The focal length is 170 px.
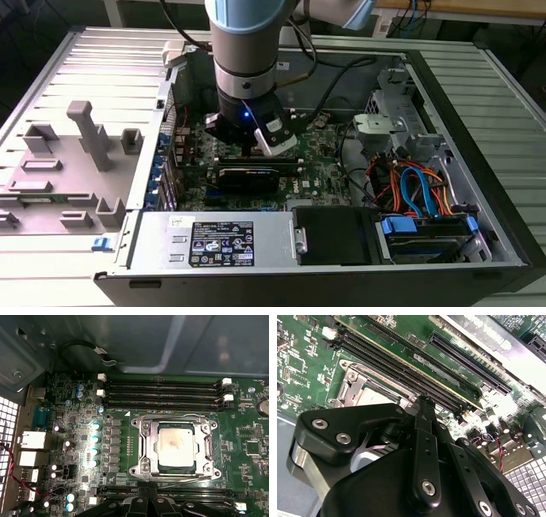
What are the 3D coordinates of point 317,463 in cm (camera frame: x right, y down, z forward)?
(-3.9, 2.0, 6.8)

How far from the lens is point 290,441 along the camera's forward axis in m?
0.207

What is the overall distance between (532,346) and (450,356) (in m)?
0.062

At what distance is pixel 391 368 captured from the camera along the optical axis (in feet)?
0.536

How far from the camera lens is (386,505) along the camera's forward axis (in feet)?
0.192

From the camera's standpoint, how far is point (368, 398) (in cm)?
18.0

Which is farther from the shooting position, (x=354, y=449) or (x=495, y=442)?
(x=495, y=442)

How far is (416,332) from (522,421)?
0.491 feet

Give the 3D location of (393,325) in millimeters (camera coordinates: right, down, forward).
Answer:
(-15, -75, 139)

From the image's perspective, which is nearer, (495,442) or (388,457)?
(388,457)

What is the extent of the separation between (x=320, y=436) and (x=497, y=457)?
0.665ft

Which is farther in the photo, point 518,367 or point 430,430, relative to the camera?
point 430,430

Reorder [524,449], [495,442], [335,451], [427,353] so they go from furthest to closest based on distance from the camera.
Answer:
[495,442]
[524,449]
[427,353]
[335,451]

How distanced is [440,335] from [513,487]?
12.1 centimetres

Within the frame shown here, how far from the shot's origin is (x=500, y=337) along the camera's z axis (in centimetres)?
7.3

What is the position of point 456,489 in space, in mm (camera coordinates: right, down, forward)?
(21, 34, 76)

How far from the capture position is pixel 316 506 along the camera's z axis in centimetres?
18.0

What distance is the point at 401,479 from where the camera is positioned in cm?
7.1

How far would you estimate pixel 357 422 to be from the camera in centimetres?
8.4

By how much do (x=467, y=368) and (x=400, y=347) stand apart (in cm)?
6.0

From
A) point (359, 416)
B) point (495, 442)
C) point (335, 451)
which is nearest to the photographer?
point (335, 451)

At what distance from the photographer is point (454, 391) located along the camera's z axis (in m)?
0.134
